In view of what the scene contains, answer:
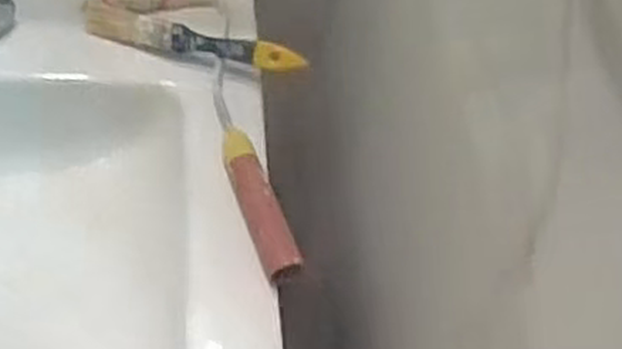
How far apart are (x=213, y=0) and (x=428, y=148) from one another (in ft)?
0.764

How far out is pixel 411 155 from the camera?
0.853 meters

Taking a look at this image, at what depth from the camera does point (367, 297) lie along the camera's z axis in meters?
0.798

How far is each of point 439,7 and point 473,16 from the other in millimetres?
30

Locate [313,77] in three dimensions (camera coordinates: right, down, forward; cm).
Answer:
(0.2, -9.1, 87.1)

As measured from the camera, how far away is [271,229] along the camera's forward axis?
63.8 centimetres

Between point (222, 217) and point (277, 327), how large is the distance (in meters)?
0.092

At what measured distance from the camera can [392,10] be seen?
0.819 metres

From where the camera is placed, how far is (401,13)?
0.818m

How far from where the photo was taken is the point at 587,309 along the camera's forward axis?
2.144 feet

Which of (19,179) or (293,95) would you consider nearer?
(19,179)

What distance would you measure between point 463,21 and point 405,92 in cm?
8.3

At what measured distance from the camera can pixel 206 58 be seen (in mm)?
736

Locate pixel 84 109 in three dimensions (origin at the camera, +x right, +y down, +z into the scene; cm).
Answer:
(-18.9, -5.4, 76.2)

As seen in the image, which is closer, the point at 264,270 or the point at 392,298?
the point at 264,270

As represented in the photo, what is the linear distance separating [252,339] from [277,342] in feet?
0.056

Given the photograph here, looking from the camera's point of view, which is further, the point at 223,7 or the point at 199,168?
the point at 223,7

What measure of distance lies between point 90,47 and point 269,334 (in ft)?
0.952

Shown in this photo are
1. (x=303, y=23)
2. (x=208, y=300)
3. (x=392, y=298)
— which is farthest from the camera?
(x=303, y=23)

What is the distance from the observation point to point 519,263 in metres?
0.683

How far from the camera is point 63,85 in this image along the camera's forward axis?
0.754 metres

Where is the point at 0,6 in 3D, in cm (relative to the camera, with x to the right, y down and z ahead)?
(-24.5, -13.3, 71.1)

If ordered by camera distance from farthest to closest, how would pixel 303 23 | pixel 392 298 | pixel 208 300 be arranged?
pixel 303 23 > pixel 392 298 > pixel 208 300
